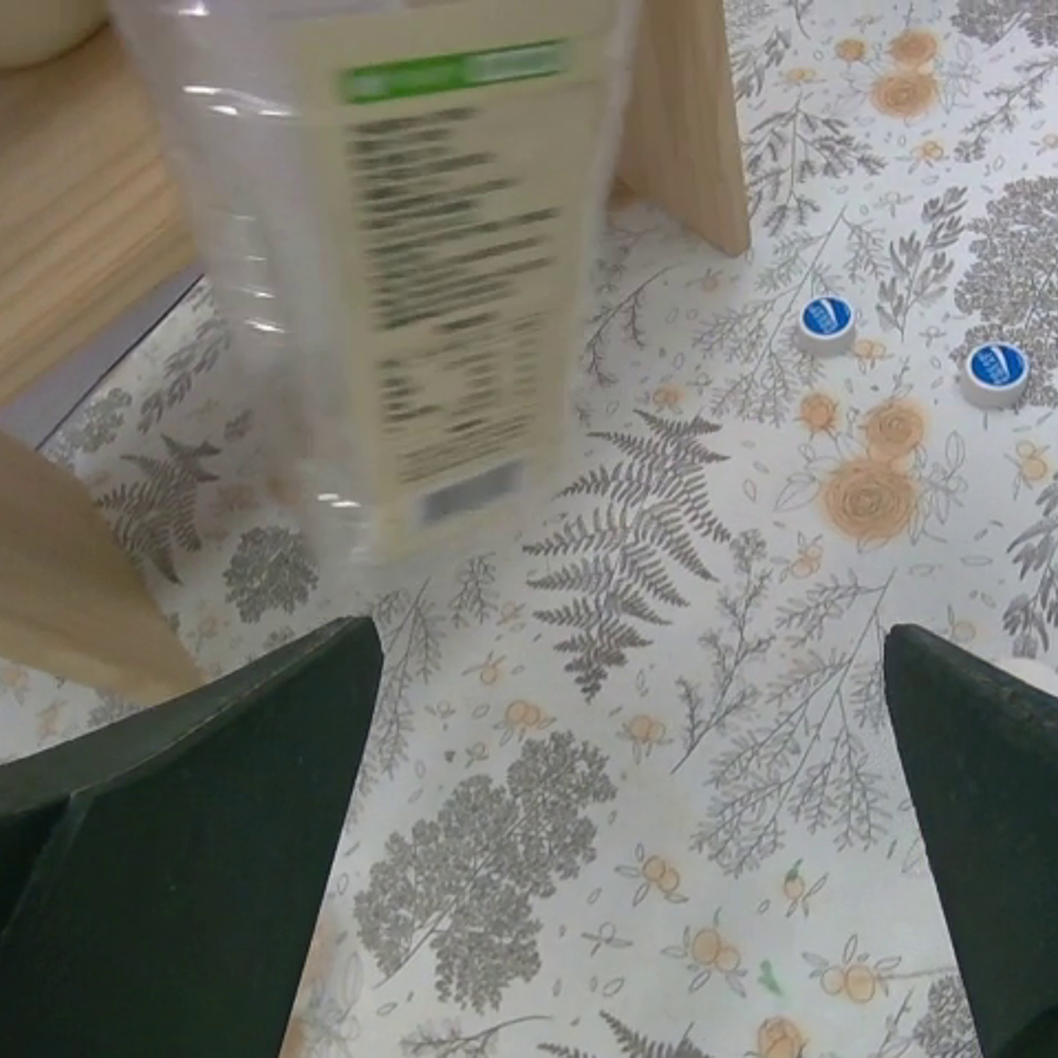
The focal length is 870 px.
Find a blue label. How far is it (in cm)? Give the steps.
Position in the image: (999, 364)
Endpoints: (970, 365), (1026, 365)
Apparent size = 1026 - 970 = 56 px
Actual size ≈ 2.6 cm
Depth = focal length × actual size / apparent size = 870 × 2.6 / 56 = 40.4 cm
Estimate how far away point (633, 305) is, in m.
0.496
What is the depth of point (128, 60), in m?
0.319
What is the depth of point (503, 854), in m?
0.380
